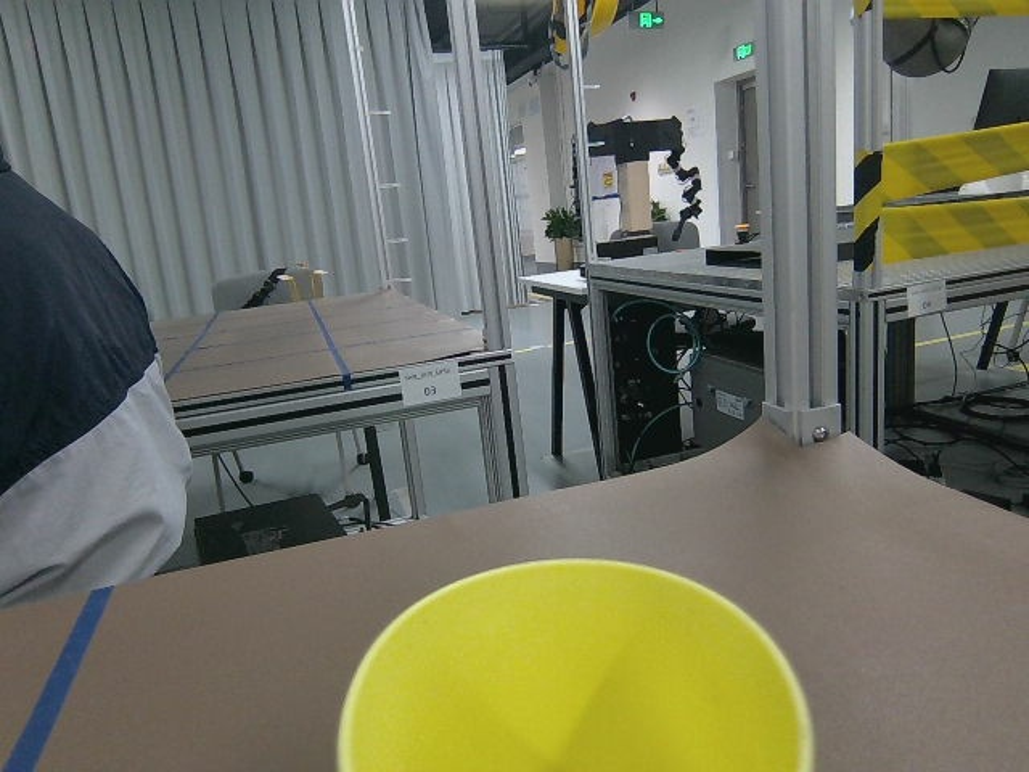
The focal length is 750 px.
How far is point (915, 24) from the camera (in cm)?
146.9
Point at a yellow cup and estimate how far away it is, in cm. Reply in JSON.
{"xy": [555, 666], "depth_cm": 18.8}
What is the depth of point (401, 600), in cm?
33.1
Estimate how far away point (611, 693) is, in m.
0.185
